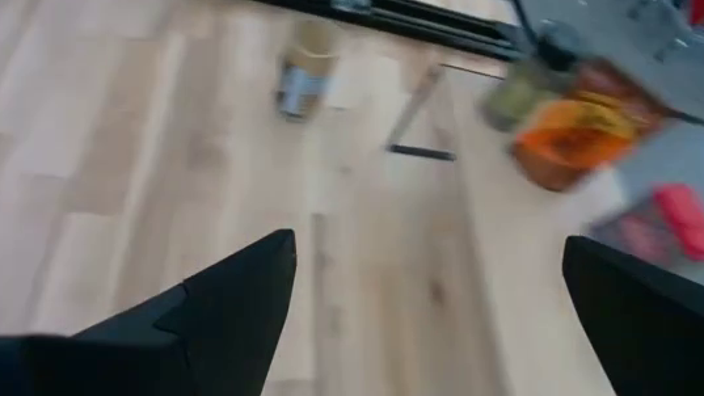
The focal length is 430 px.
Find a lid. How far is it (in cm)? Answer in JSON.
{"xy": [561, 46], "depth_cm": 34.4}
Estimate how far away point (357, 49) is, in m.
0.631
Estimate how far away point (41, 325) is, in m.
0.330
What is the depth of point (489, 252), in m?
0.341
